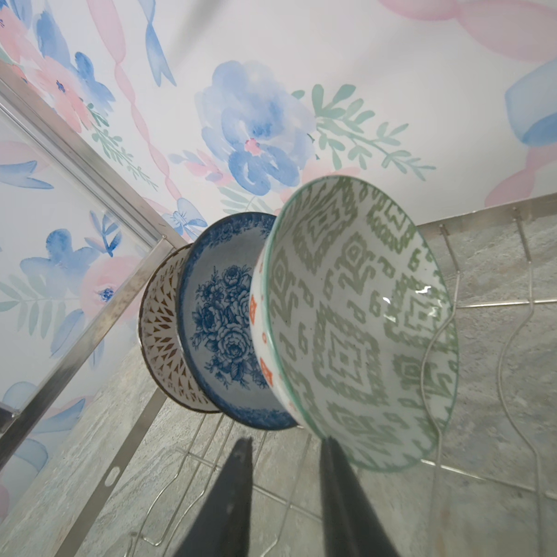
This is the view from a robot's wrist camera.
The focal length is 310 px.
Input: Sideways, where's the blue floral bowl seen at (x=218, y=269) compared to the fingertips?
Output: 4.7 centimeters left.
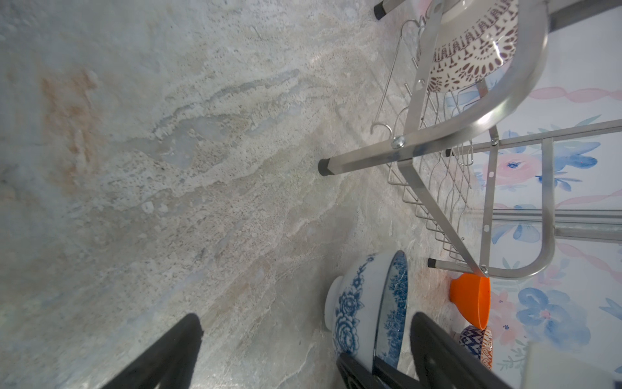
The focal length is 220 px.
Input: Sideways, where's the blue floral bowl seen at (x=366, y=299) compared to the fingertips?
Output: 4.5 centimeters right.
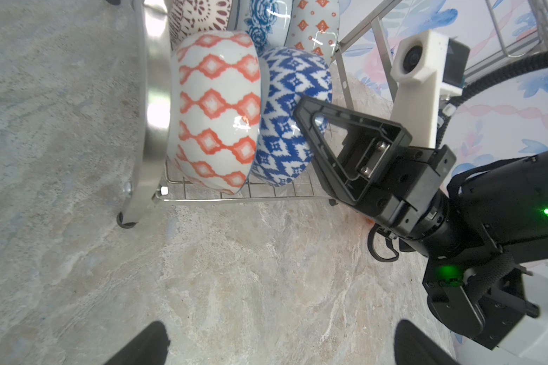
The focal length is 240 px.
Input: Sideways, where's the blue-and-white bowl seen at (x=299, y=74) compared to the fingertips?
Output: 1.3 centimeters right.
